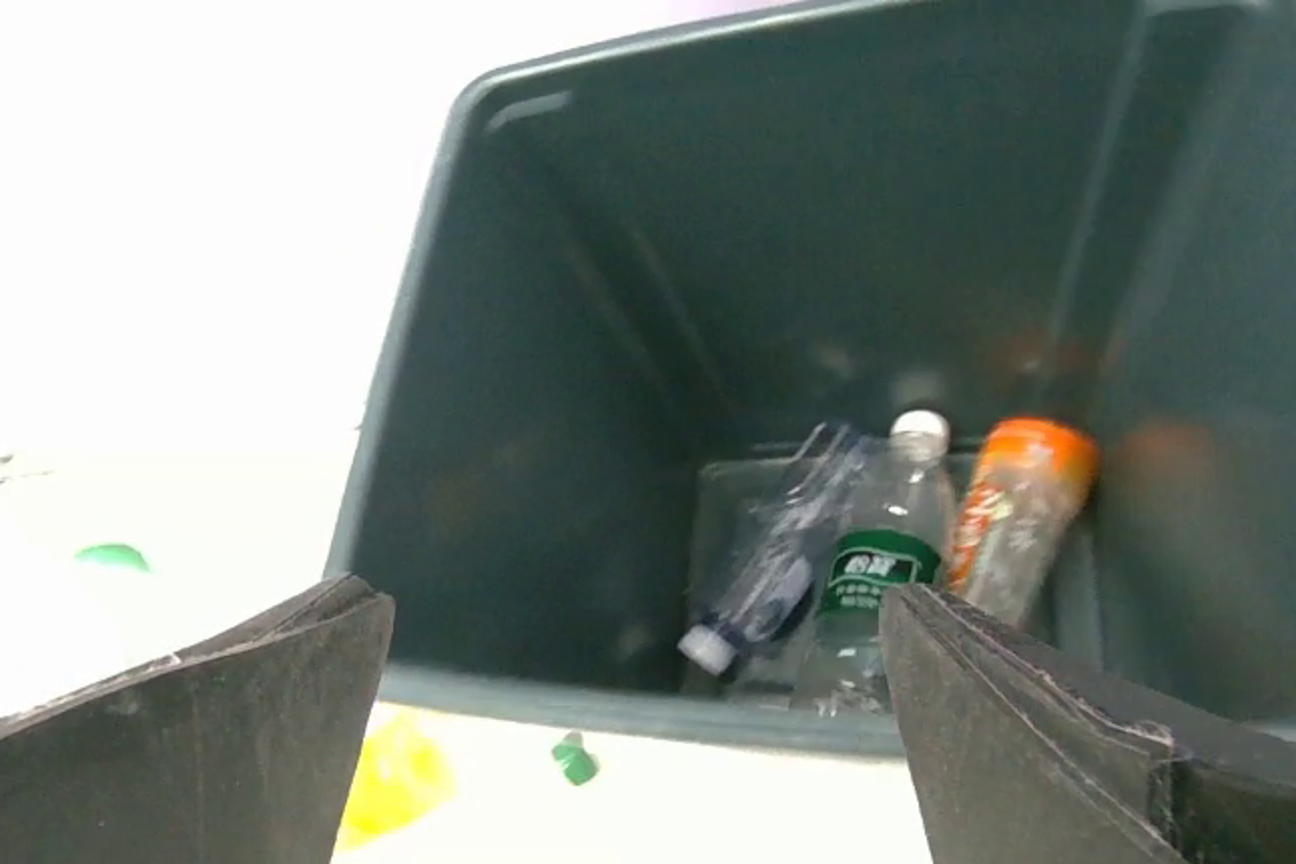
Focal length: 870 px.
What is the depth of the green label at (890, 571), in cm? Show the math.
True size ≈ 6.0 cm
Opposite edges: (831, 571), (935, 571)
Size in pixels = 935 − 831 = 104 px
Distance from the camera = focal length × true size ÷ size in pixels = 870 × 6.0 ÷ 104 = 50.2 cm
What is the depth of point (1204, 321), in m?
0.346
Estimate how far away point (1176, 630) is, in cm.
38.2
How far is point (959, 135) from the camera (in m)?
0.360
